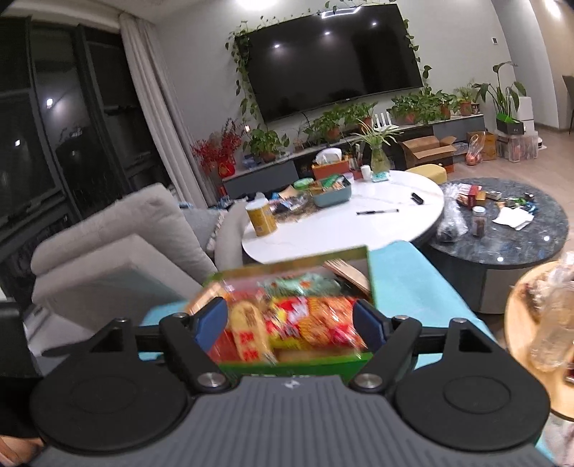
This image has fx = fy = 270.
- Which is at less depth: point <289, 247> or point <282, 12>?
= point <289, 247>
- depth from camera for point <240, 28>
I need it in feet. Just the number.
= 6.2
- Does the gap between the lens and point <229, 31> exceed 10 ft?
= no
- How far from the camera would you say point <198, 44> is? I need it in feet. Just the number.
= 6.4
